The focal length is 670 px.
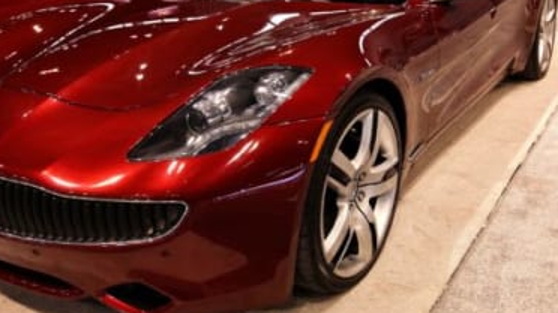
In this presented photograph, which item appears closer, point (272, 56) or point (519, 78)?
point (272, 56)

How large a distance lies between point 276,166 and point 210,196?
183 mm

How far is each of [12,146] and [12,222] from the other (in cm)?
19

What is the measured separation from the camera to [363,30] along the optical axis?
6.81 ft

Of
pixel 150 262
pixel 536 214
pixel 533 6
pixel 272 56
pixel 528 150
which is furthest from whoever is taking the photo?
pixel 533 6

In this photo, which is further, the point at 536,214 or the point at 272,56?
the point at 536,214

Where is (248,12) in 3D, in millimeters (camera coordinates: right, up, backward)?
(-105, 495, -2280)

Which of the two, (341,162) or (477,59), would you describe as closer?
(341,162)

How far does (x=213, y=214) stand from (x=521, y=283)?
1071 millimetres

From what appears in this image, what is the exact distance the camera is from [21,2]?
4.67 meters

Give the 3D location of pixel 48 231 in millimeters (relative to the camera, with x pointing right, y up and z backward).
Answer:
(-542, -176, -1589)

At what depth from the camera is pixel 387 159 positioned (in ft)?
7.03

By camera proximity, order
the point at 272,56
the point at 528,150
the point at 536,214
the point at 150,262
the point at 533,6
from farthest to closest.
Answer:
the point at 533,6 > the point at 528,150 > the point at 536,214 > the point at 272,56 > the point at 150,262

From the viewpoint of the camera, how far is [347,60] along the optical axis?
190 centimetres

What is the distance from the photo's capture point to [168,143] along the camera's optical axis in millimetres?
1601

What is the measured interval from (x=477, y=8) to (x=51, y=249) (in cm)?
204

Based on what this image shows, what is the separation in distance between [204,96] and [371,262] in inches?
30.8

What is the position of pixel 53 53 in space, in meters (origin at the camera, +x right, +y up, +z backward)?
(-0.70, 0.32, -2.08)

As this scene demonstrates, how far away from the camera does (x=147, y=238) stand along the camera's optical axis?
1.54m

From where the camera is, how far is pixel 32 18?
2.54 meters

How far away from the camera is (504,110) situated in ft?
11.9

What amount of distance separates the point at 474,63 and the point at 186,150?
172cm

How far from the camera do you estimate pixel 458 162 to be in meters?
2.93
